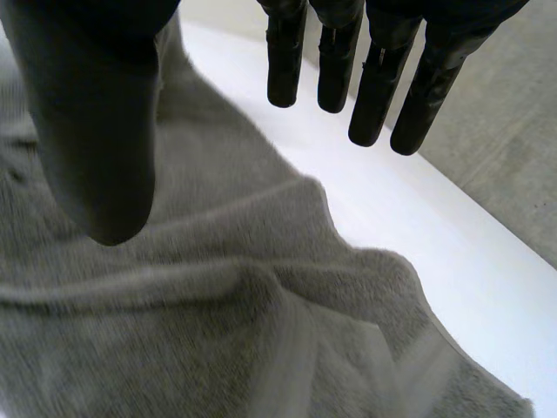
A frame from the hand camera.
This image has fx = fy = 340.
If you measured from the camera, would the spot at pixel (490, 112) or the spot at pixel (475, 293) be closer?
the spot at pixel (475, 293)

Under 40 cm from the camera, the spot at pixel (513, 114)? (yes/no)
no

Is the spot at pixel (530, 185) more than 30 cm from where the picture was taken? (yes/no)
yes

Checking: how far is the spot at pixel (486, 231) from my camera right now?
54.7 cm

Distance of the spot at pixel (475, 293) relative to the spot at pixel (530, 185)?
26.0 cm

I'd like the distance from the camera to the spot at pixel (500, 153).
58.1 cm

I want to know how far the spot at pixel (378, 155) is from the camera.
60.4 cm

